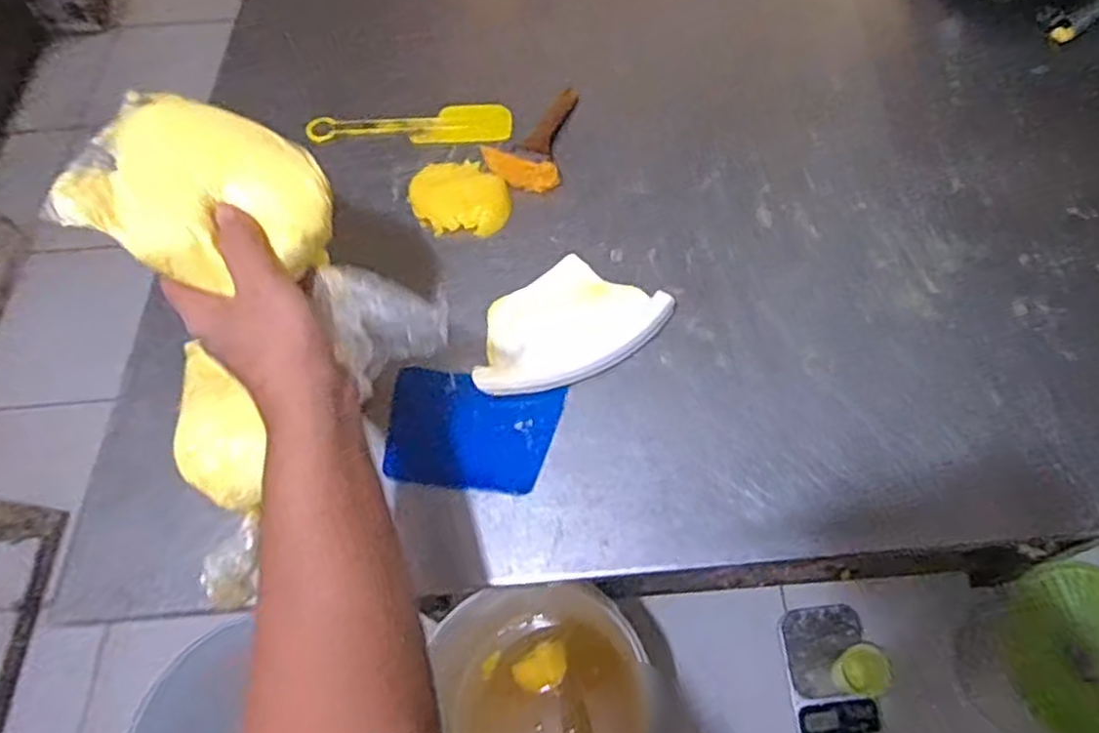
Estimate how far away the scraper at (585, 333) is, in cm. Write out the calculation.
Edge pixels: (478, 390), (639, 287)
True span across the line of sight: about 15.6 cm
Span in pixels = sqrt((639 - 478)^2 + (390 - 287)^2) = 191 px
Focal length: about 700 px
Distance = focal length * true span / span in pixels = 700 * 15.6 / 191 = 57.2 cm
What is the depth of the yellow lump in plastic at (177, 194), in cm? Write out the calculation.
Edge pixels: (87, 144), (326, 261)
True span across the line of sight: about 15.4 cm
Span in pixels = sqrt((326 - 87)^2 + (261 - 144)^2) = 266 px
Distance = focal length * true span / span in pixels = 700 * 15.4 / 266 = 40.5 cm
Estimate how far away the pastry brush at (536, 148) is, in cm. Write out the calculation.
Edge pixels: (484, 163), (579, 97)
True span across the line of sight: about 11.3 cm
Span in pixels = sqrt((579 - 484)^2 + (163 - 97)^2) = 116 px
Distance = focal length * true span / span in pixels = 700 * 11.3 / 116 = 68.2 cm
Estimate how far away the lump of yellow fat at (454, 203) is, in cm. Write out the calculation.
Edge pixels: (407, 199), (511, 199)
True span across the line of sight: about 9.5 cm
Span in pixels = 511 - 407 = 104 px
Distance = focal length * true span / span in pixels = 700 * 9.5 / 104 = 63.9 cm
